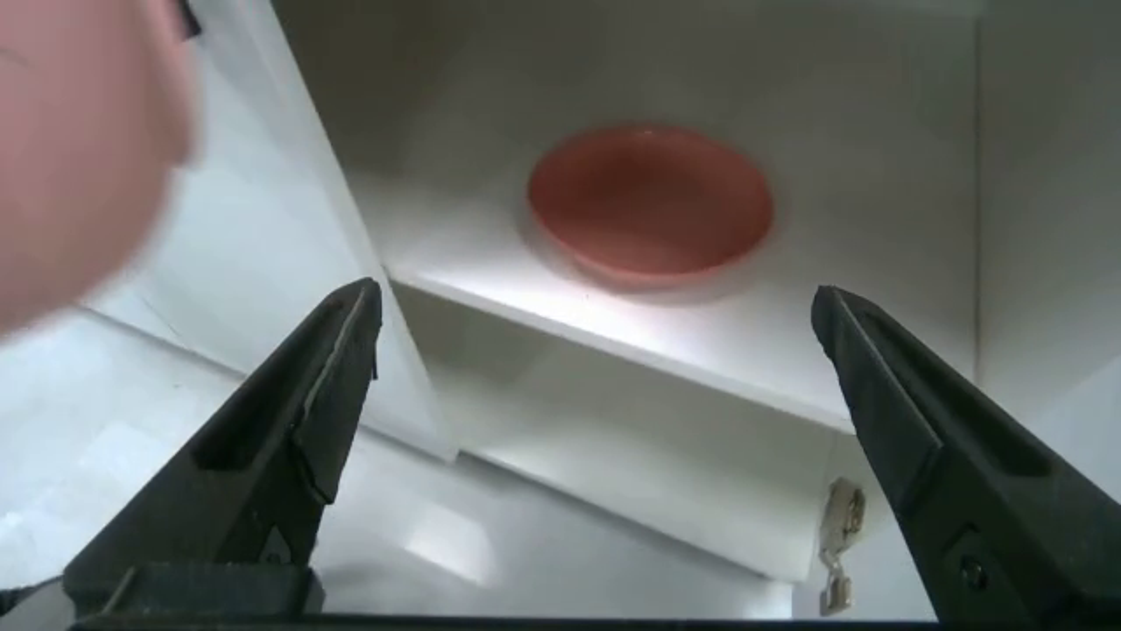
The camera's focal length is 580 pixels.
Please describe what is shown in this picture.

A reddish, shallow round dish rests on a white shelf inside an open cabinet, with two black gripper fingers in the foreground and a blurred pink shape at the upper left.

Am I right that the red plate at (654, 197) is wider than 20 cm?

No

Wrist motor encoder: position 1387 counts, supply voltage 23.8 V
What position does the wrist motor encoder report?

The wrist motor encoder reports a position of 1387 counts.

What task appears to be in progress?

Handling dishware at a cabinet

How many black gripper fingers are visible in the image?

Two black gripper fingers are visible.

